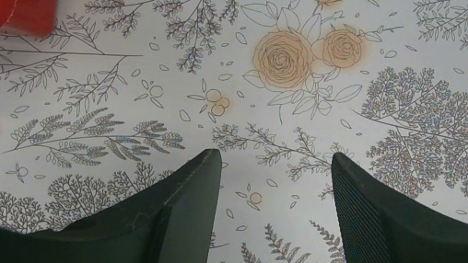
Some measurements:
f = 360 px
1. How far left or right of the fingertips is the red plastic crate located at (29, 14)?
From here, 135 millimetres left.
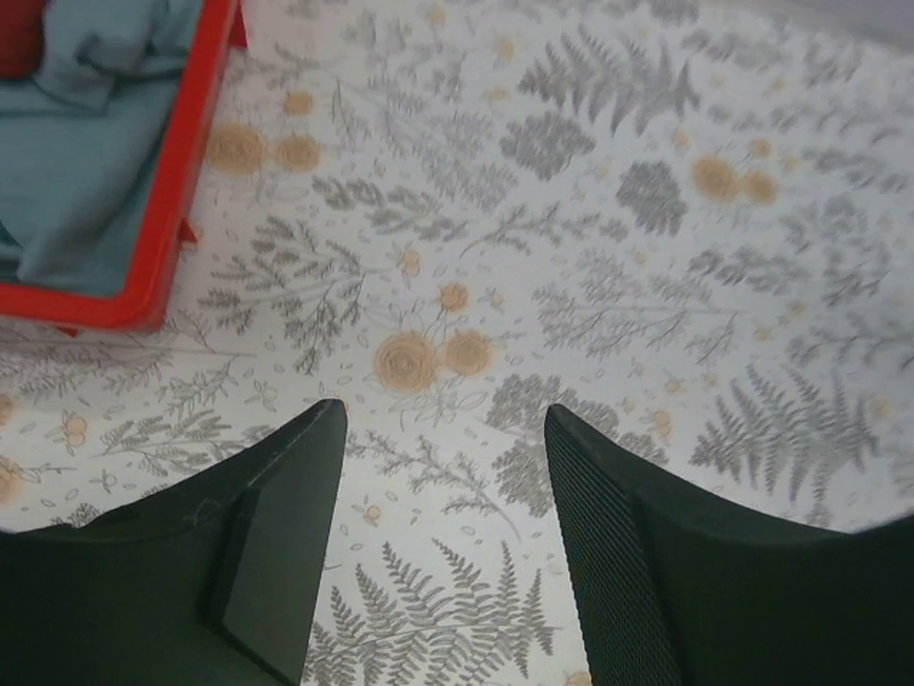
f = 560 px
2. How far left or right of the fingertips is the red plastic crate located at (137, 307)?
From here, 142 millimetres left.
